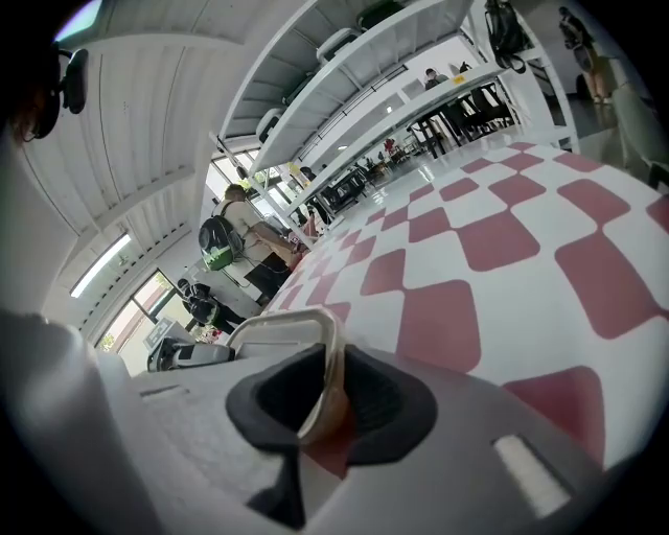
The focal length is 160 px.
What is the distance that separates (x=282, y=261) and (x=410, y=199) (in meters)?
1.414

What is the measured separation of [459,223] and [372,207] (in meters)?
0.964

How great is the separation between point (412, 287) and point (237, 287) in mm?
4121

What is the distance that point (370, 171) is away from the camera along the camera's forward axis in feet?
21.235

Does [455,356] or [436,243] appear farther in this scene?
[436,243]

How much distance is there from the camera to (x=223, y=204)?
50.63 inches

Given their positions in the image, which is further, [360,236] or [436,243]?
[360,236]

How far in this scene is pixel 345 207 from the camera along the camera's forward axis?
74.80 inches

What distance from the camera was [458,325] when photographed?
0.324ft

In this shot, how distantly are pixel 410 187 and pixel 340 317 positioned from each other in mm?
988

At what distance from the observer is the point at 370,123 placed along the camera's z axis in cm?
520.4

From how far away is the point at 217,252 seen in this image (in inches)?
44.74

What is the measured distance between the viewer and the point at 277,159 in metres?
1.204

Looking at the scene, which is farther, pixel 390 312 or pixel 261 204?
pixel 261 204

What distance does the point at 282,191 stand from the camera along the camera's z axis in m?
6.942

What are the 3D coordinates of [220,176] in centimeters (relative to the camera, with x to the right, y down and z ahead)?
(-436.3, -344.0, 467.8)

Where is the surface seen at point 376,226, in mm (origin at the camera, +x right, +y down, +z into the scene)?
(101, -99, 369)

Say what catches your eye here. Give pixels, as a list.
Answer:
- container (304,344)
